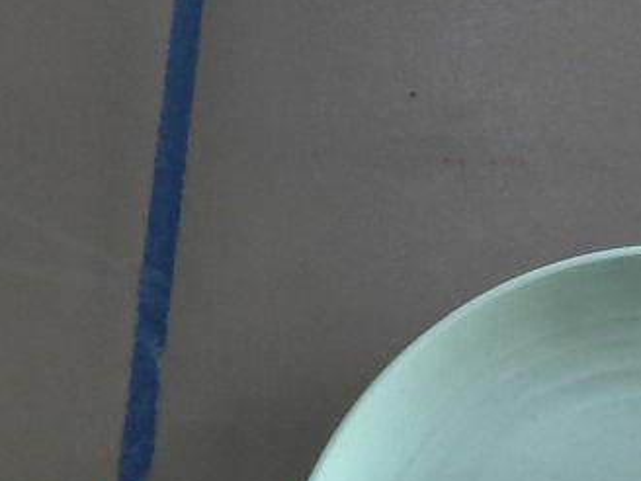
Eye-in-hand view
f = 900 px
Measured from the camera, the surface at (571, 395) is 25 cm away.
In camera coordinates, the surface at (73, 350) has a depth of 30 cm.
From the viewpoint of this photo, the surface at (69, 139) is 32 cm away.
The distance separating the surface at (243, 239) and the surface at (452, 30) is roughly 10 cm.
